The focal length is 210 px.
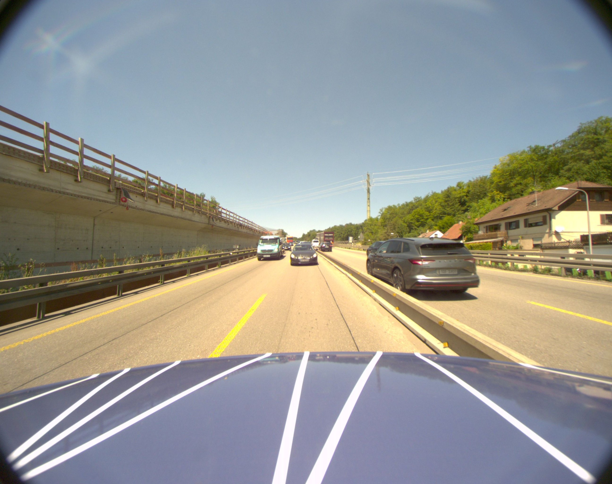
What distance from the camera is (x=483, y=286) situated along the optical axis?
11.6 feet

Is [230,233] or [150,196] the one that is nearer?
[150,196]

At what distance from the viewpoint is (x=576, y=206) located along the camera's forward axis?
26.2 metres

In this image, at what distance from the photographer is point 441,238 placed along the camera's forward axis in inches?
2143

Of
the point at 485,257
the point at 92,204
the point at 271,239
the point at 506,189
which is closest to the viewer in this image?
the point at 485,257

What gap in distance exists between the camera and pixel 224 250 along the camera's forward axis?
76.4ft

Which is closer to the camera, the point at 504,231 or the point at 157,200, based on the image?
the point at 157,200

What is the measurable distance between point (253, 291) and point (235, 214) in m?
22.3

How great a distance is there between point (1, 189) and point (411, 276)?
11925mm

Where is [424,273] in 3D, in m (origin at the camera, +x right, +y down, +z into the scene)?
(2.51, 0.62, 4.62)

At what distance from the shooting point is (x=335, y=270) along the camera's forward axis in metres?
12.5

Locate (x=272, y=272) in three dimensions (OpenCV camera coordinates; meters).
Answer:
(-1.92, 1.58, 11.91)

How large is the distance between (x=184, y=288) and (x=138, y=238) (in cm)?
733

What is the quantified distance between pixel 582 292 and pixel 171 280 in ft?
50.4

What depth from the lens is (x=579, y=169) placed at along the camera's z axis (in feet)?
186

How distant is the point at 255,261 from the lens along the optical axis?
20063mm

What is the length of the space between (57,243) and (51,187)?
248 centimetres

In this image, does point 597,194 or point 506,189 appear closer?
point 597,194

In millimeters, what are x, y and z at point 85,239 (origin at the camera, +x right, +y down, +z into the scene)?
(-10099, -203, 9799)

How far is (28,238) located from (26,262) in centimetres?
87

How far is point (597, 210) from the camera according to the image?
26.1 m

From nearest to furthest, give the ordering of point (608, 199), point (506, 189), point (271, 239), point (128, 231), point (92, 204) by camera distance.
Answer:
point (92, 204)
point (128, 231)
point (271, 239)
point (608, 199)
point (506, 189)

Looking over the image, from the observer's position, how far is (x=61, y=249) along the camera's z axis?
882cm
